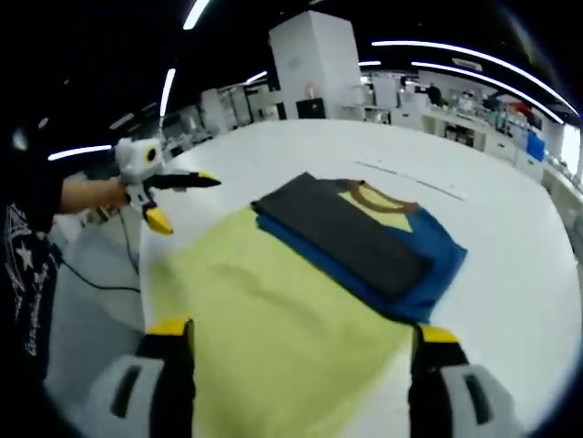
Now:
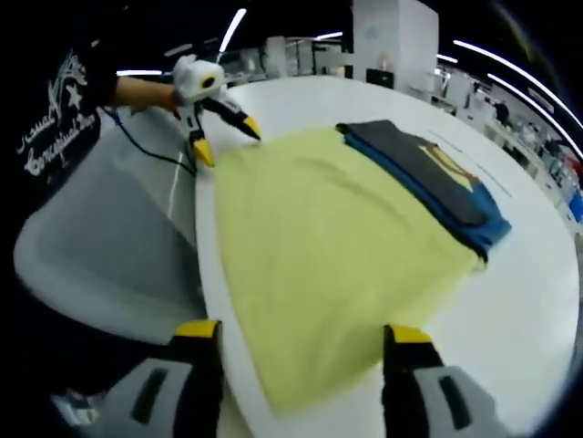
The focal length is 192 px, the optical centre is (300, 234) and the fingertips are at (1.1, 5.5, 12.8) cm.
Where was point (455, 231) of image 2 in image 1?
[382, 310]
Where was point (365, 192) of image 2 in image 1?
[279, 297]
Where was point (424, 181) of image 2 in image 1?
[343, 253]
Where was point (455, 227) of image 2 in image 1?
[382, 305]
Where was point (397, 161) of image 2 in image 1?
[310, 236]
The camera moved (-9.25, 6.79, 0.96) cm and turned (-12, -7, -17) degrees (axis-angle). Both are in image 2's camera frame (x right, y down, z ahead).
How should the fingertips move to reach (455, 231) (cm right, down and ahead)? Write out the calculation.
Same point in image 1: (382, 310)
Lens distortion: too large to triangulate
Depth ≈ 16.9 cm
Right of the camera ≈ 17.9 cm
Down from the camera ≈ -0.4 cm
From the fingertips = (right, down, depth) - fingertips = (17.9, -0.4, 16.9) - (1.1, 5.5, 12.8) = (16.8, -5.9, 4.1) cm
Between the fingers? no
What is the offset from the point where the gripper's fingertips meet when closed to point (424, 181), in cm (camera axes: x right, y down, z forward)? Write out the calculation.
Same point in image 1: (343, 253)
Lens distortion: too large to triangulate
Depth ≈ 21.6 cm
Right of the camera ≈ 17.1 cm
Down from the camera ≈ -7.4 cm
From the fingertips = (right, down, depth) - fingertips = (17.1, -7.4, 21.6) - (1.1, 5.5, 12.8) = (16.0, -12.9, 8.8) cm
Between the fingers? no
